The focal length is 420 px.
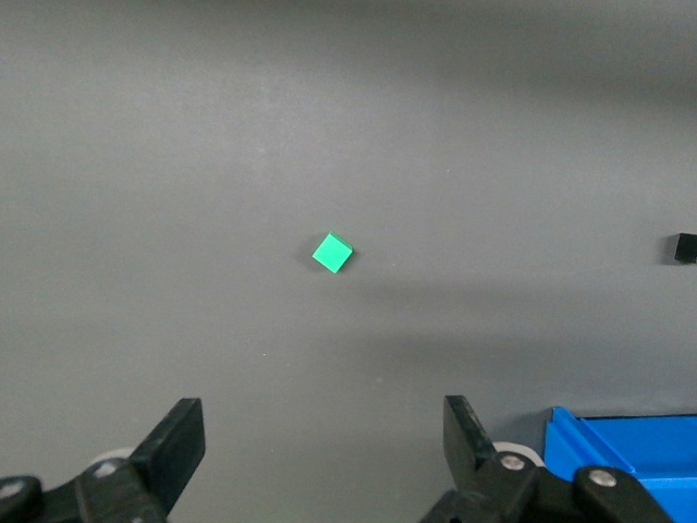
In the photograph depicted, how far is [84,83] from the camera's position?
19.79 inches

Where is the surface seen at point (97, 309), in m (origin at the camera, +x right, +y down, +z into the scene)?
(-0.335, 0.058, 0.552)

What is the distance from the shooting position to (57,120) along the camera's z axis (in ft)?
1.672

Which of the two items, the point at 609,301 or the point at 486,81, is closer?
the point at 486,81

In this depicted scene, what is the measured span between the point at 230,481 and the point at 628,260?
62.5 cm

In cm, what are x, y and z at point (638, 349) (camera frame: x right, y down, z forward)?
(39.3, 11.4, 57.4)

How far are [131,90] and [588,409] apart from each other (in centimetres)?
73.2

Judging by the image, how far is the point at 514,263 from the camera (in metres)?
0.550

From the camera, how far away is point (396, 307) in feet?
1.831

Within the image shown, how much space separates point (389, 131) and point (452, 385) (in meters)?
0.347

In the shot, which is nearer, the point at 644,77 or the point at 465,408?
the point at 465,408

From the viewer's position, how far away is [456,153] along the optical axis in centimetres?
52.4

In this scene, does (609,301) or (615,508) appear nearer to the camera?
(615,508)

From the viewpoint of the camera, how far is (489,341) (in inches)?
22.38

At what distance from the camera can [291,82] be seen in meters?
0.507

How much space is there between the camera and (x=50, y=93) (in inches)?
19.85

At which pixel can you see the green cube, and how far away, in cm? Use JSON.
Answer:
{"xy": [332, 253], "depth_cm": 53.3}

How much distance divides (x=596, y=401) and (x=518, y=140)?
377mm
